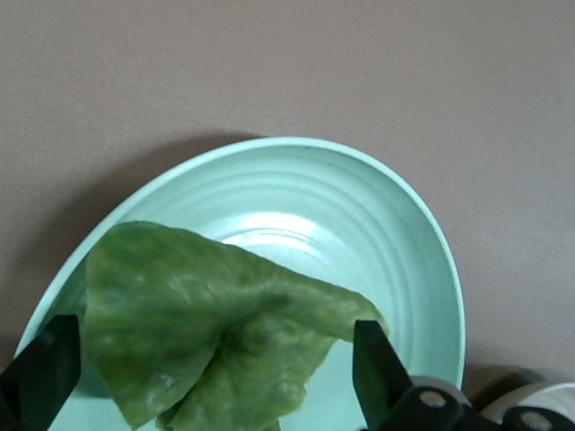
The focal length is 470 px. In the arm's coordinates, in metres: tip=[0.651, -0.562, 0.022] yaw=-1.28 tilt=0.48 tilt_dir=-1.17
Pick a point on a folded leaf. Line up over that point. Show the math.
Folded leaf: pixel (207, 336)
Spot straight below the gripper: (217, 342)
Error right in the picture ≈ -0.008 m
Error up in the picture ≈ 0.008 m
Picture right, in the arm's axes = (cos(yaw), sin(yaw)) = (cos(-1.28), sin(-1.28)) = (0.287, -0.958)
Picture up, in the arm's axes = (-sin(yaw), cos(yaw)) = (0.958, 0.287)
Move = error right × picture right + error up × picture up = -0.008 × (0.287, -0.958) + 0.008 × (0.958, 0.287) = (0.005, 0.010) m
New position = tip + move = (0.651, -0.562) + (0.005, 0.010) = (0.656, -0.552) m
Distance to move = √(0.005² + 0.010²) = 0.011 m
Lined up to begin with (within 0.02 m)? 0.011 < 0.02, so yes
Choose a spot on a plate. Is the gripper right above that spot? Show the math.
Plate: pixel (401, 220)
Spot straight below the gripper: (217, 342)
Error right in the picture ≈ 0.096 m
Error up in the picture ≈ 0.034 m
Picture right, in the arm's axes = (cos(yaw), sin(yaw)) = (cos(-1.28), sin(-1.28)) = (0.287, -0.958)
Picture up, in the arm's axes = (-sin(yaw), cos(yaw)) = (0.958, 0.287)
Move = error right × picture right + error up × picture up = 0.096 × (0.287, -0.958) + 0.034 × (0.958, 0.287) = (0.060, -0.082) m
New position = tip + move = (0.651, -0.562) + (0.060, -0.082) = (0.711, -0.644) m
Distance to move = √(0.060² + (-0.082)²) = 0.102 m
Lined up (within 0.02 m)? 0.102 ≥ 0.02, so no
